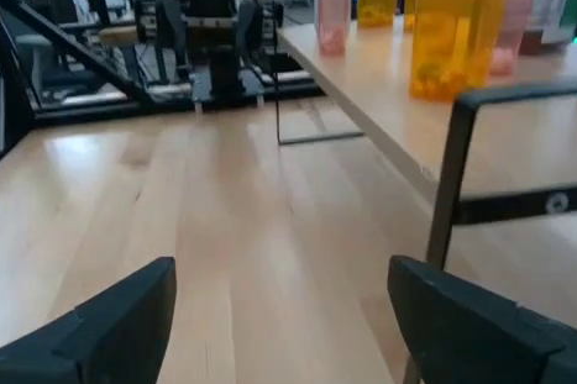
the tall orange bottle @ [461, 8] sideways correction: 8cm to the right
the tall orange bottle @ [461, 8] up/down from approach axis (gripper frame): 8cm up
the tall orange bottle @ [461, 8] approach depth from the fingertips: 11cm
